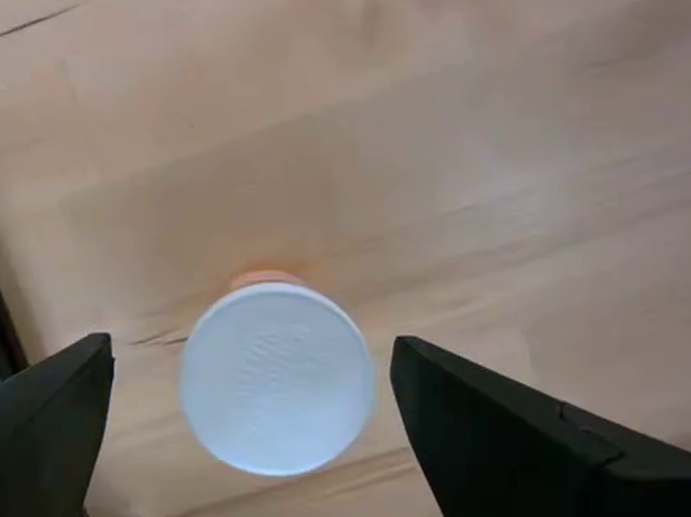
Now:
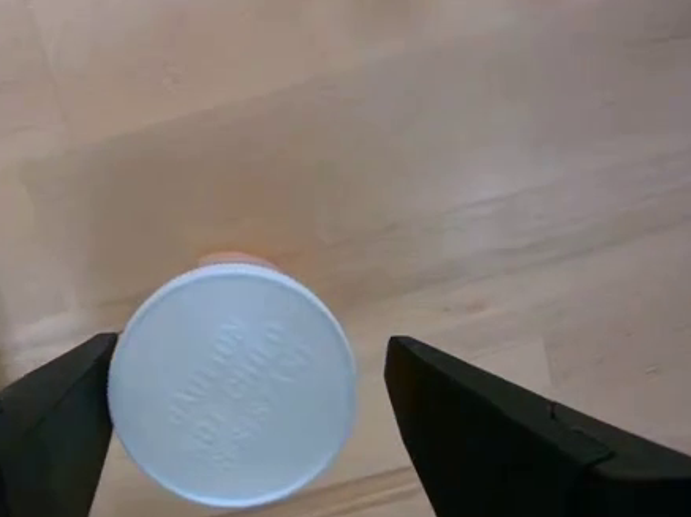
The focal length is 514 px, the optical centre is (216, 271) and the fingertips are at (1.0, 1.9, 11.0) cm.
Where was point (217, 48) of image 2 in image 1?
[227, 91]
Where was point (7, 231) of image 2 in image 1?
[54, 257]
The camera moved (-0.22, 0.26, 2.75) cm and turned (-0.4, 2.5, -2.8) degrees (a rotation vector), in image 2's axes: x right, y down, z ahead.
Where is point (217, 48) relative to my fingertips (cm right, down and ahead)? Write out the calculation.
In image 1: (227, 91)
Lens distortion: small
Corrected for the turn = (227, 91) rotated by (0.4, -2.5, 2.8) degrees = (213, 87)
Shift in y = 87 - 48 = 39 px
Pixels from centre = 87 - 271 = -184 px
Depth = (focal length × move down - pixels from centre × move ahead) / shift = (514 × 0.26 - (-184) × 2.75) / 39 = (133.64 - (-506)) / 39 = 639.64 / 39 = 16.4 cm
Right of the camera = (x - centre x) × depth / focal length = (217 - 216) × 16.4 / 514 = 0.0 cm
Down from the camera = (y - centre y) × depth / focal length = (48 - 271) × 16.4 / 514 = -7.1 cm
Offset = (right, down, depth) - fingertips = (0.0, -7.1, 16.4) - (1.0, 1.9, 11.0) = (-1.0, -9.0, 5.4) cm
Would the fingertips close on that exact spot? no
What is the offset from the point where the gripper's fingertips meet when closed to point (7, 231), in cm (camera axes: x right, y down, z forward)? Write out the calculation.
In image 1: (54, 257)
Lens distortion: small
Corrected for the turn = (54, 257) rotated by (0.4, -2.5, 2.8) degrees = (30, 245)
Shift in x = 30 - 7 = 23 px
Pixels from centre = 30 - 216 = -186 px
Depth = (focal length × move right - pixels from centre × move ahead) / shift = (514 × (-0.22) - (-186) × 2.75) / 23 = (-113.08 - (-511.5)) / 23 = 398.42 / 23 = 17.3 cm
Right of the camera = (x - centre x) × depth / focal length = (7 - 216) × 17.3 / 514 = -7.0 cm
Down from the camera = (y - centre y) × depth / focal length = (231 - 271) × 17.3 / 514 = -1.3 cm
Offset = (right, down, depth) - fingertips = (-7.0, -1.3, 17.3) - (1.0, 1.9, 11.0) = (-8.0, -3.2, 6.3) cm
Would the fingertips close on that exact spot? no
